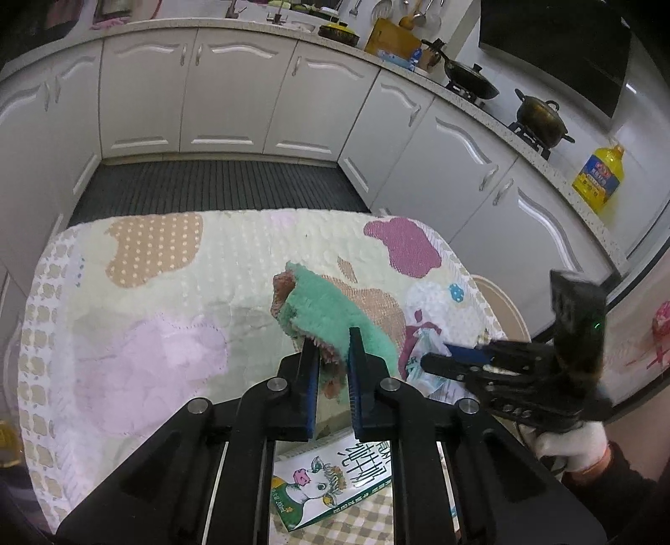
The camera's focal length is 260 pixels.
Prompt: Let me know the depth of point (336,217).
Response: 0.342 meters or so.

Prompt: From this vantage point, how far off is point (196,171)?
Response: About 1.075 meters.

Prompt: Where along the depth axis is point (243,465), counting from the camera?
Response: 0.047 meters or so.

